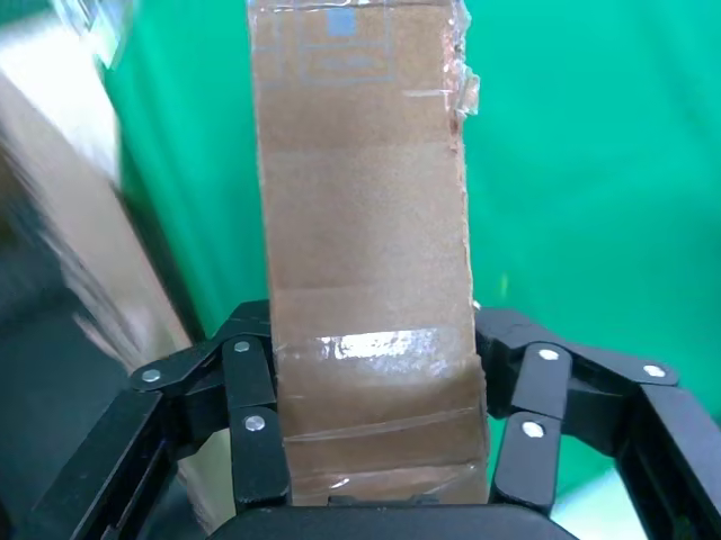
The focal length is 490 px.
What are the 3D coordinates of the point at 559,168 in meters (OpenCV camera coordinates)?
(0.201, -0.104, 0.516)

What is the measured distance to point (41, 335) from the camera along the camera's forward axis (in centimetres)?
43.6

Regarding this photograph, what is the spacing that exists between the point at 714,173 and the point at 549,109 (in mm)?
204

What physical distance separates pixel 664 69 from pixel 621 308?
0.860 feet

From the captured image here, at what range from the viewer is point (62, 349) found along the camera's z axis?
441mm

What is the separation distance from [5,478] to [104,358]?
0.142 meters

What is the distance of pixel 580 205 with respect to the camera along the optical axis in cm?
51.9

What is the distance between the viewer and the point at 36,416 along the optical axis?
0.434 meters

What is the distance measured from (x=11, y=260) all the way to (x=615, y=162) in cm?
58.0

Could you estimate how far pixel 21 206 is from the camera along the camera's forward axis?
388 mm

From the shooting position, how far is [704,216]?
55.1cm

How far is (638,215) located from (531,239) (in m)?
0.125

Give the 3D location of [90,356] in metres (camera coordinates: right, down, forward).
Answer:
(-0.258, 0.082, 0.447)

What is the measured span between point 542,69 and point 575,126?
0.222 ft

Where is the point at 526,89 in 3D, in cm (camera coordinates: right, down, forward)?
(16.7, -18.3, 51.0)

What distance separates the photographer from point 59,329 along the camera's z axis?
440 mm

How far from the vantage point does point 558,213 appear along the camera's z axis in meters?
0.512

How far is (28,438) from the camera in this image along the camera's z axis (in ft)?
1.418
